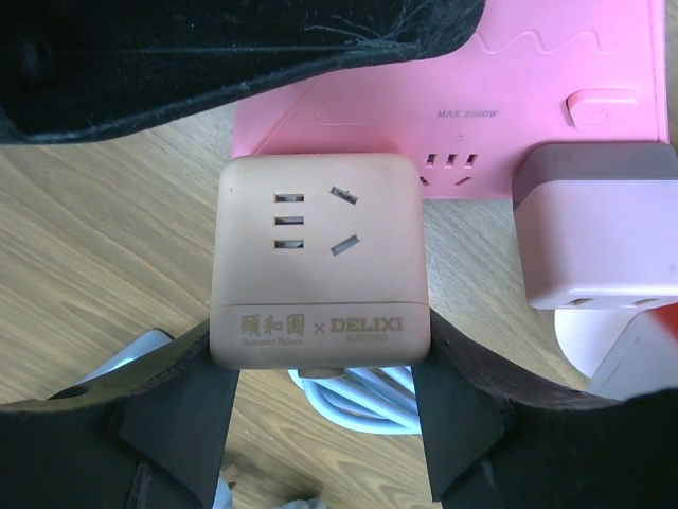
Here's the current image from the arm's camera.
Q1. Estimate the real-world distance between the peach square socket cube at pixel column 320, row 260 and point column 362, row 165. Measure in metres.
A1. Around 0.028 m, point to point.

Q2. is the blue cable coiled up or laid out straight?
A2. coiled up

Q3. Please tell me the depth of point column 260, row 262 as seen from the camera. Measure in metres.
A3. The camera is 0.107 m from point column 260, row 262.

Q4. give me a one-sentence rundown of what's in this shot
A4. A gripper's two dark fingers are around a pale cube-shaped power socket above a wood-grain surface, with a pink panel, another pale cube and a coiled light blue cable nearby.

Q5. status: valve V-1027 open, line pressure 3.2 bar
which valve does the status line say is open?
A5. The status line says valve V-1027 is open.

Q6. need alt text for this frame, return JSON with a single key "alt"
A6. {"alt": "Wrist camera view of a pale socket cube between two dark gripper fingers, over a wood-grain surface with a pink panel behind"}

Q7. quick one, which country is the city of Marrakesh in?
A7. Morocco

